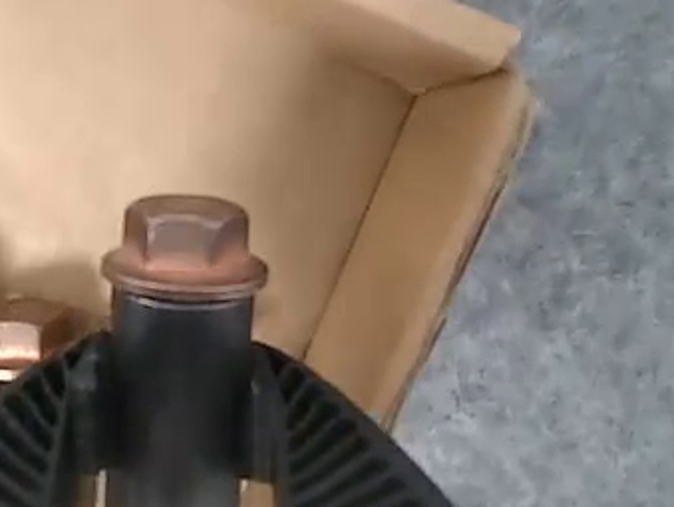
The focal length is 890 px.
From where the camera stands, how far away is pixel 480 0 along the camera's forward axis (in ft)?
0.549

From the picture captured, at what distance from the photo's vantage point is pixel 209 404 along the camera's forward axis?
118 mm

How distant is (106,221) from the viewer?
0.165 meters

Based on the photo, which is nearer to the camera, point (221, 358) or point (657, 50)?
point (221, 358)

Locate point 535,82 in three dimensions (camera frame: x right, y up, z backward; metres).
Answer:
(0.037, 0.032, -0.171)

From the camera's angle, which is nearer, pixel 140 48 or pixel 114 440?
pixel 114 440

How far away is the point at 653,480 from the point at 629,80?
0.076 metres

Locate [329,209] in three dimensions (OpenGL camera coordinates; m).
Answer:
(-0.002, 0.008, -0.169)

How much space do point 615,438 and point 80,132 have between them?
0.117 m

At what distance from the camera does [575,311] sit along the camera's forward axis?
177 mm

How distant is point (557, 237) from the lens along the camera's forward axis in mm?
175

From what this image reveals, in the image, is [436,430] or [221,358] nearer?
[221,358]

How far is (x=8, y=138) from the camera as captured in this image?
0.161 m

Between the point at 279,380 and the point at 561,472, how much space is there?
81 mm

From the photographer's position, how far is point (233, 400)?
0.120m

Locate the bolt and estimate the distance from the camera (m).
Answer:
(185, 247), 0.116 m

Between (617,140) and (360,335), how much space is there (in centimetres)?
6.4

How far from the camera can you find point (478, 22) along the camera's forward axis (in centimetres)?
13.0
